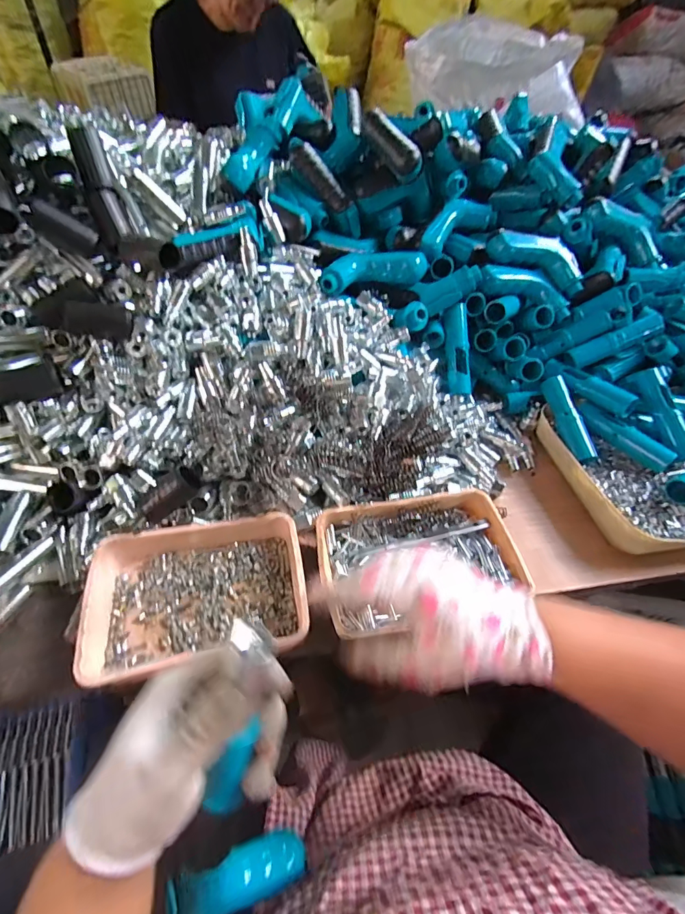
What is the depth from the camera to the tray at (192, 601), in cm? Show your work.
Edge pixels: (77, 623), (306, 589)
Real span across the line of sight ≈ 22.9 cm
Span in pixels = √((306 − 77)² + (623 − 589)²) = 232 px
Focal length ≈ 420 px
Depth = focal length × real span ÷ span in pixels = 420 × 22.9 ÷ 232 = 41.5 cm
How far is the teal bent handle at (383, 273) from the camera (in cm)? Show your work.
Edge pixels: (320, 277), (428, 266)
Real span across the line of sight ≈ 14.3 cm
Span in pixels = √((428 − 320)² + (277 − 266)²) = 109 px
Depth = focal length × real span ÷ span in pixels = 420 × 14.3 ÷ 109 = 55.1 cm
